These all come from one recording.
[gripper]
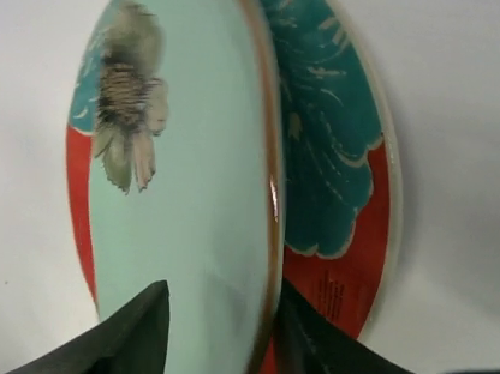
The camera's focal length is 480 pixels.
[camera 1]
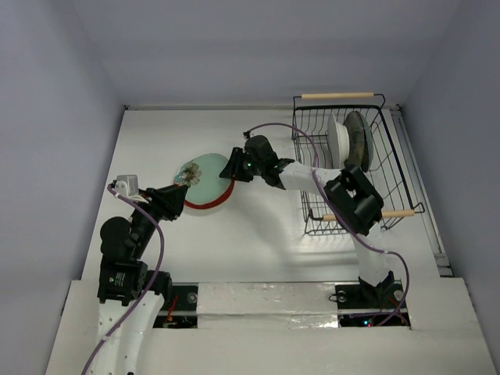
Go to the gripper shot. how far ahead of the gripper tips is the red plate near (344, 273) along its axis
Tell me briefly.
About 0.4 inches along the axis.
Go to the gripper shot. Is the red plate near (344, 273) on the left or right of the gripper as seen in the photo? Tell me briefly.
Hmm, right.
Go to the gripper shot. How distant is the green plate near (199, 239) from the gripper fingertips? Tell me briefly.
1.3 inches from the fingertips.
